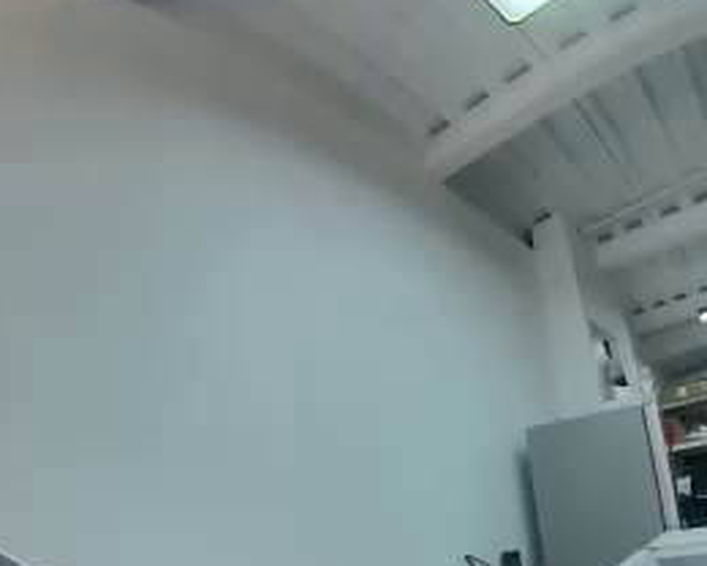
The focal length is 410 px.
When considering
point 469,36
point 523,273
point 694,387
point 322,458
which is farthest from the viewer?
point 694,387

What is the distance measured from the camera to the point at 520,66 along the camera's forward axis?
1.736 metres

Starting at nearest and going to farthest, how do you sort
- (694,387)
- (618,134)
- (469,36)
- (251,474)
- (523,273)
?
(251,474)
(469,36)
(618,134)
(523,273)
(694,387)

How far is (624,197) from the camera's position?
7.602 feet

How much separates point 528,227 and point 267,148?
188.0 centimetres

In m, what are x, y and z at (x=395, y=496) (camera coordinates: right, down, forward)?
(0.097, 0.639, 1.147)

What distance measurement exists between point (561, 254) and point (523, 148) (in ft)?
2.271

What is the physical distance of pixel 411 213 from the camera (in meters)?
1.855

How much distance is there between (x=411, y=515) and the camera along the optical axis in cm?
113.8

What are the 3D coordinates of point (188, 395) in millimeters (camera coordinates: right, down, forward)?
(-398, 245, 987)

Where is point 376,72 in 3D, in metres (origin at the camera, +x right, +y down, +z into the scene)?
(0.057, -0.937, 1.876)

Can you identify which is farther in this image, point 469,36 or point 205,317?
point 469,36

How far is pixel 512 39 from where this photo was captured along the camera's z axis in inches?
64.49

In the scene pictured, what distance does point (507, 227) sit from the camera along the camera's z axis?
8.855 ft

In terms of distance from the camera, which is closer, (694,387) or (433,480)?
(433,480)

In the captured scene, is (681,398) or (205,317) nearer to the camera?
(205,317)

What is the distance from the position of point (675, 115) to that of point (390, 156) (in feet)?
4.866

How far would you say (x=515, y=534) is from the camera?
1323 millimetres

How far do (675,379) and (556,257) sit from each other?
3388 mm

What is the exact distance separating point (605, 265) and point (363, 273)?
2.117 meters

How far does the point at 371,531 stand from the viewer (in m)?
1.042

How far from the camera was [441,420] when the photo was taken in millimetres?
1407

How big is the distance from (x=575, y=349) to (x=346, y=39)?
1.889 meters
